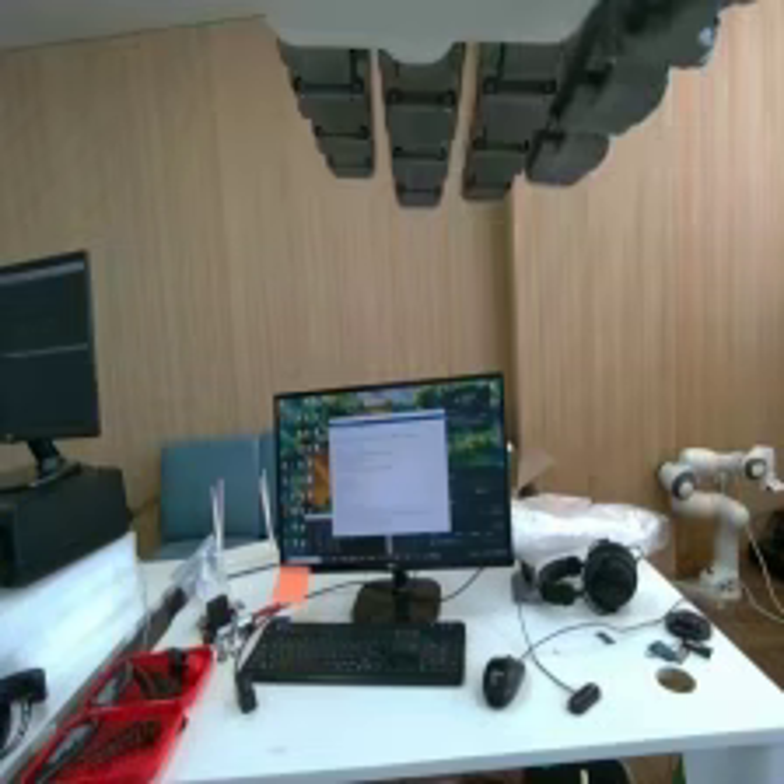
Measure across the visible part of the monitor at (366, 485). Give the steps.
True span ~ 54.0 cm
Edges: (278, 491), (505, 477)
Apparent span = sqrt((505 - 278)**2 + (491 - 477)**2) = 227 px
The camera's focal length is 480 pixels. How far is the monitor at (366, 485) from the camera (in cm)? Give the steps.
Distance from the camera = focal length * true span / apparent span = 480 * 54.0 / 227 = 114.2 cm
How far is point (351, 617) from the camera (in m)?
1.097
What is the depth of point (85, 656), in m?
1.121
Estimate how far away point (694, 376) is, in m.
2.748
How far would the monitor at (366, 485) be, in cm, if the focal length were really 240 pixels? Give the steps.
Distance from the camera = focal length * true span / apparent span = 240 * 54.0 / 227 = 57.1 cm
